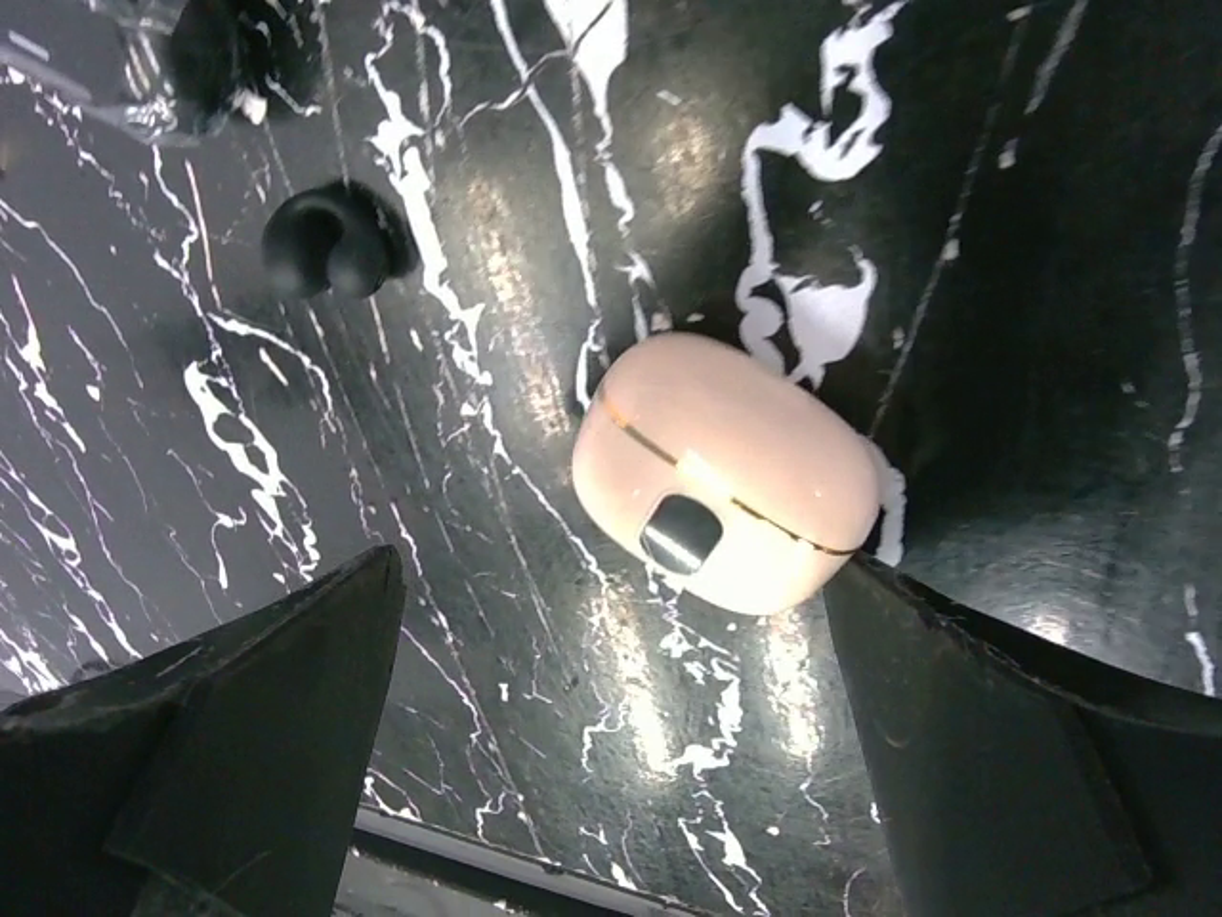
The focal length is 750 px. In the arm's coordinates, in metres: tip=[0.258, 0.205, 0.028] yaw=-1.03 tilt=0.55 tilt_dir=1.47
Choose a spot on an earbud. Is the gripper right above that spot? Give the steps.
Earbud: at (325, 237)
Where the gripper would land: (651, 510)
Error right in the picture ~ -0.070 m
Error up in the picture ~ 0.055 m
Picture right, in the arm's axes = (cos(yaw), sin(yaw)) = (cos(-1.03), sin(-1.03)) = (0.515, -0.857)
Picture up, in the arm's axes = (-sin(yaw), cos(yaw)) = (0.857, 0.515)
Move = error right * picture right + error up * picture up = -0.070 * (0.515, -0.857) + 0.055 * (0.857, 0.515) = (0.011, 0.088) m
Goal = tip + move = (0.258, 0.205) + (0.011, 0.088) = (0.269, 0.293) m
Length of the move = sqrt(0.011**2 + 0.088**2) = 0.089 m
Lined up (within 0.02 m)? 0.089 >= 0.02, so no
